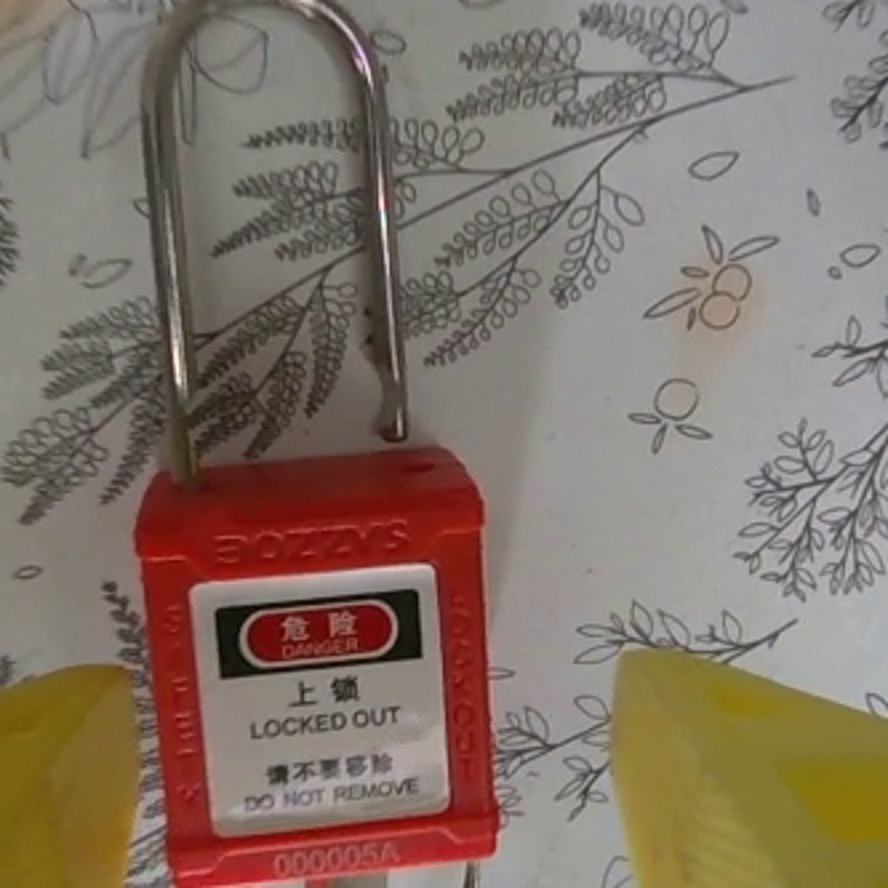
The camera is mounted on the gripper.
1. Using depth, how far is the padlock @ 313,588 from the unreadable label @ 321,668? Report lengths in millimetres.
10
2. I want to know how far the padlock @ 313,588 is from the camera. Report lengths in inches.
4.5
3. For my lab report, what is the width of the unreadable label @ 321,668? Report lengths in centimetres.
2.7
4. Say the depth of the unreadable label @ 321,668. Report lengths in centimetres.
11.6
